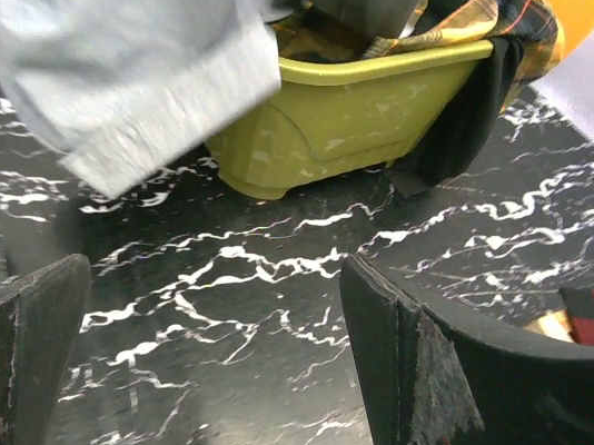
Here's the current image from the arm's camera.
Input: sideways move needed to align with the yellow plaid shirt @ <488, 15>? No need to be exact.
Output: Right: 0.20 meters.
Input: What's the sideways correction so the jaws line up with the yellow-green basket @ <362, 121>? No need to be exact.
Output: Right: 0.11 meters.
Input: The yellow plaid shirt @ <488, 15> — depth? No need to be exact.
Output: Approximately 0.32 meters.
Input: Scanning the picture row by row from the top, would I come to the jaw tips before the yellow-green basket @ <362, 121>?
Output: No.
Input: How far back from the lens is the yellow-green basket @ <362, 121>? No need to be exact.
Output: Approximately 0.35 meters.
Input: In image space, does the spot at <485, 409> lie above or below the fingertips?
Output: Below.
